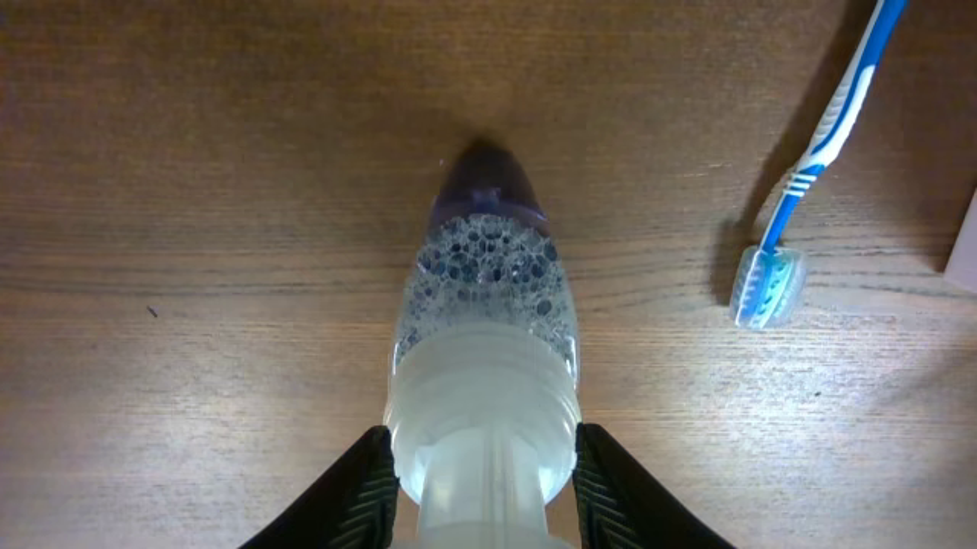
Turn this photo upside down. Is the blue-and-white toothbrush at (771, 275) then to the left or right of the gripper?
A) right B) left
B
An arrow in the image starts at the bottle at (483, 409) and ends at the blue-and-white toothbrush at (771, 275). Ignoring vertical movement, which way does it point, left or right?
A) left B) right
B
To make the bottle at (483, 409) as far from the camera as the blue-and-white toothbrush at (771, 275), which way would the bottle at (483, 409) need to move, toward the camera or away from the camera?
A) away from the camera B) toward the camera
A
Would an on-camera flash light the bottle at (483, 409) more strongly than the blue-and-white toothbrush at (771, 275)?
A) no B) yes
B
